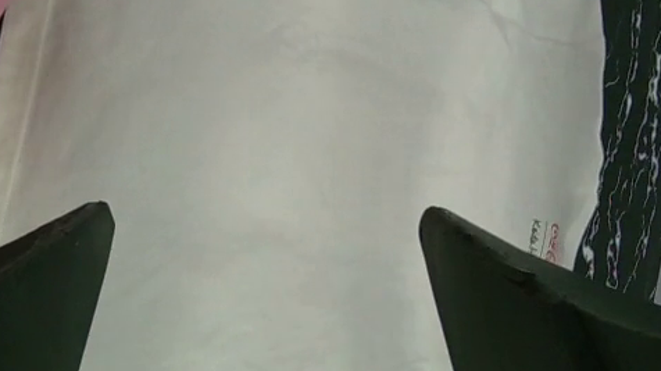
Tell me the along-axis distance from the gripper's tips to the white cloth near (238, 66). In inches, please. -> 8.8
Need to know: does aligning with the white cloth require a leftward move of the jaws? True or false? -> true
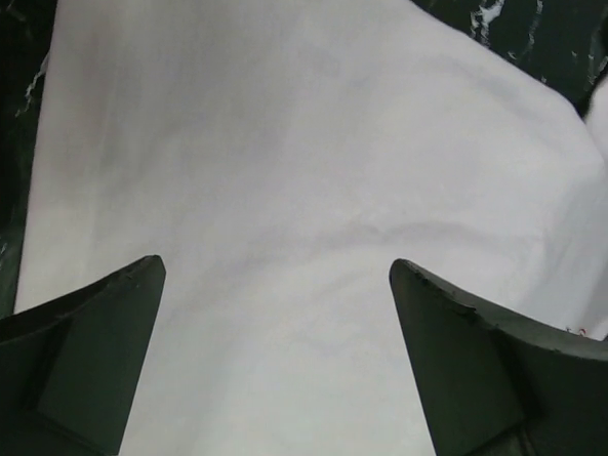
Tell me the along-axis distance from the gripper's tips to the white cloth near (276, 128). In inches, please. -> 3.4
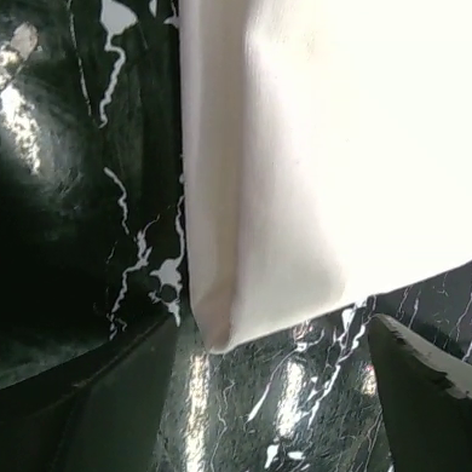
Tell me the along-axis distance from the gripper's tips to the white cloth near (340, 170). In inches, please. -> 1.0
